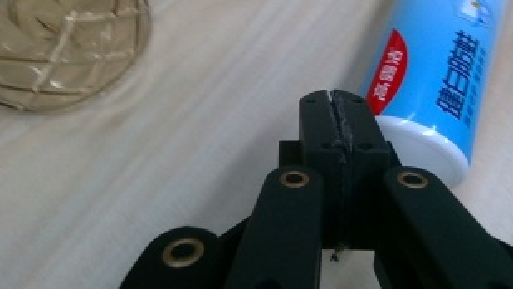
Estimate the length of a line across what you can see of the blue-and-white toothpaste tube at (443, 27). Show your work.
True size ≈ 3.7 cm
Endpoints: (393, 13), (493, 41)
Size in the image = √((493 - 393)² + (41 - 13)²) = 104 px
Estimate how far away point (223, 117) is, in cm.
13.4
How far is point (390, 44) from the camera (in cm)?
12.9
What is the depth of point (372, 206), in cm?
7.8
